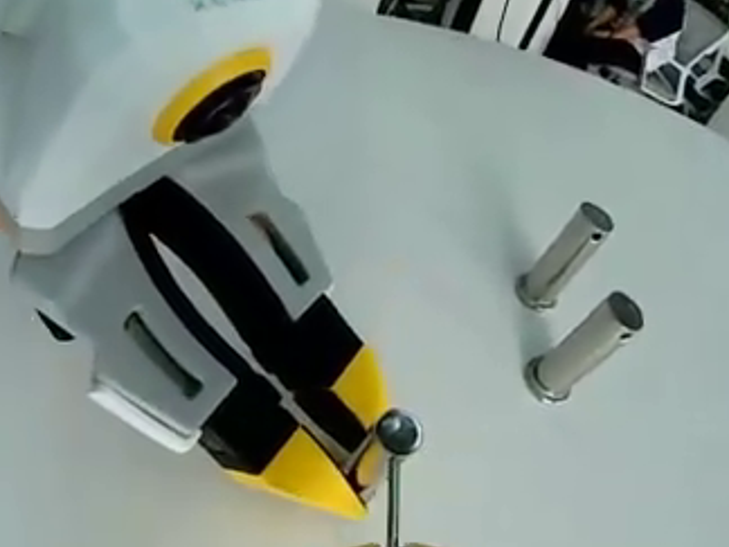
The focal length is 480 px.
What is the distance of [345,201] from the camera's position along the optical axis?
263mm

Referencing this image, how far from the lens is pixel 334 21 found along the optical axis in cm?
43.6

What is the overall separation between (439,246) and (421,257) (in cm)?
1.6

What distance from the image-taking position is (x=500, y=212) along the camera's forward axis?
0.960ft

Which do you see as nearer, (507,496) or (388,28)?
(507,496)

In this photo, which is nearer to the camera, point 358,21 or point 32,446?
point 32,446

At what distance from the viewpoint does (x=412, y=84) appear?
1.236 ft

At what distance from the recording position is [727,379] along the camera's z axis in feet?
0.853

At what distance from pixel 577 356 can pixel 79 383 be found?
0.210 meters

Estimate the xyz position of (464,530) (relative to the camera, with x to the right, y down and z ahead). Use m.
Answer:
(0.040, 0.099, 0.164)

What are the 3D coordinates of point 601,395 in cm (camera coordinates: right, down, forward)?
(12.5, 6.1, 22.2)

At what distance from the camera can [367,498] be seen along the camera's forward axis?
14.8 cm

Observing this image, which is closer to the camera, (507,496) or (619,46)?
(507,496)

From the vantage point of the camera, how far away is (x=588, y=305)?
262 mm

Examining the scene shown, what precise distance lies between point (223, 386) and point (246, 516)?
0.064 metres

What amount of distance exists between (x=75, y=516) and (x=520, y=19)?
2.099m

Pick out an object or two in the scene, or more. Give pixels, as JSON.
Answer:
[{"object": "thin grey wire cotter pin", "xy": [392, 512]}]

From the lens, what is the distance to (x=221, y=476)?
6.17 inches
